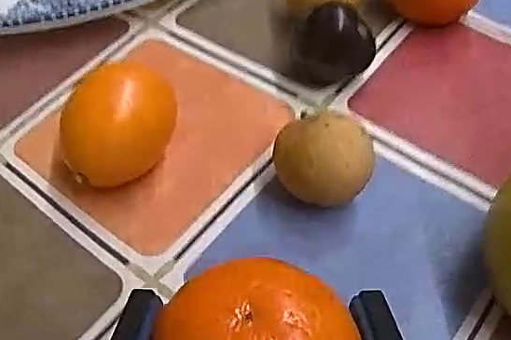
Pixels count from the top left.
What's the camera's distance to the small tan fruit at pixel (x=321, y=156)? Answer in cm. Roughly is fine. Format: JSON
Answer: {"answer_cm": 14}
